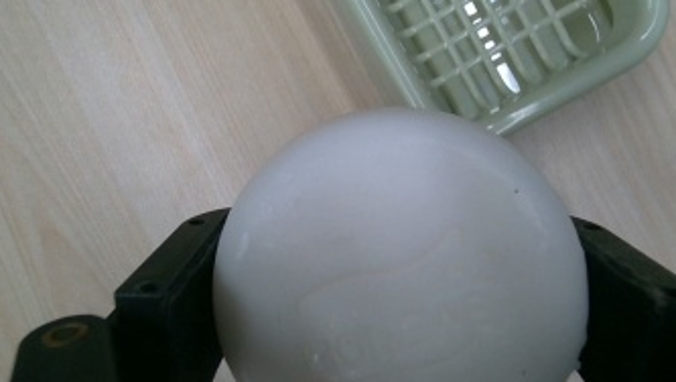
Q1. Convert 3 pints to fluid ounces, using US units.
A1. 48 fluid ounces

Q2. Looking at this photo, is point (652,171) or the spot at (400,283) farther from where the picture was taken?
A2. point (652,171)

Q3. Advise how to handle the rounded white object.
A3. Grip it gently but securely

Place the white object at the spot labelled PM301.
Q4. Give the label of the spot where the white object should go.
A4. PM301

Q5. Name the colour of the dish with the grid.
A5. The dish is pale green.

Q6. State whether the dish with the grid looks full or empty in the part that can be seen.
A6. Empty

